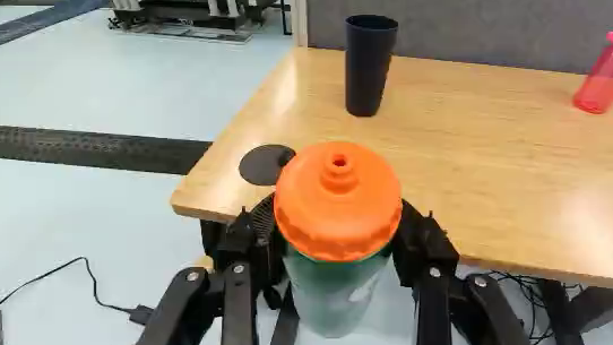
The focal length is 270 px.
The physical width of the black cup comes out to 7.5 cm.
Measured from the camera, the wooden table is 46.6 cm away.
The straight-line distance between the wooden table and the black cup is 23.4 cm.
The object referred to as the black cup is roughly 18.1 cm long.
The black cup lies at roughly 46.5 cm from the camera.
